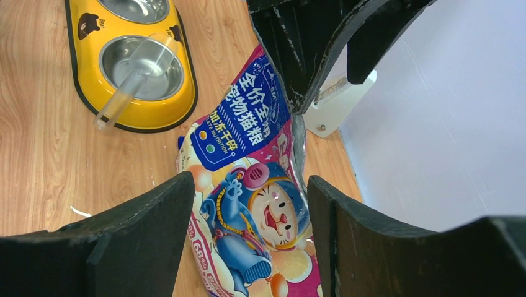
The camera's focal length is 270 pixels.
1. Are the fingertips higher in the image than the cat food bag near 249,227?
Yes.
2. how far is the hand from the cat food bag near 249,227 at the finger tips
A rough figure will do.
17 cm.
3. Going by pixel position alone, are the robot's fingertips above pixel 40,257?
Yes.
